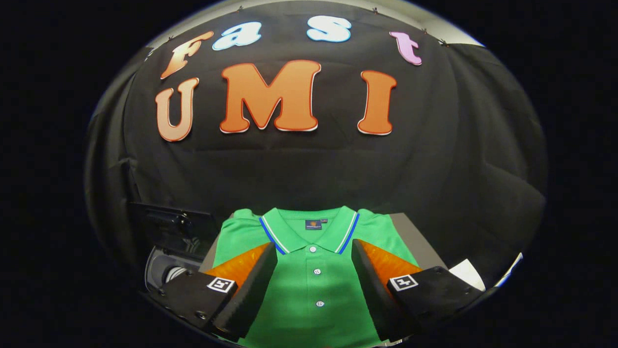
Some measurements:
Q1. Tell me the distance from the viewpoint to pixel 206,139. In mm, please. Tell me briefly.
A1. Around 547 millimetres.

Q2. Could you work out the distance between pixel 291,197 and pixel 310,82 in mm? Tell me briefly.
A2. Just about 529 millimetres.

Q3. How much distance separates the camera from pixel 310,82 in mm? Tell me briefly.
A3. Depth: 509 millimetres.

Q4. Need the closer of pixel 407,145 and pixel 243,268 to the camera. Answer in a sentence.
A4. Pixel 243,268 sits closer.

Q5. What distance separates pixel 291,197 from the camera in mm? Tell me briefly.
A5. About 664 millimetres.

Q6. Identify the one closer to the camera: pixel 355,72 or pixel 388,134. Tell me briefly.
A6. Pixel 355,72.

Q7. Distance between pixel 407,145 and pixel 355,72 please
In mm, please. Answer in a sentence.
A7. It comes to 429 millimetres.

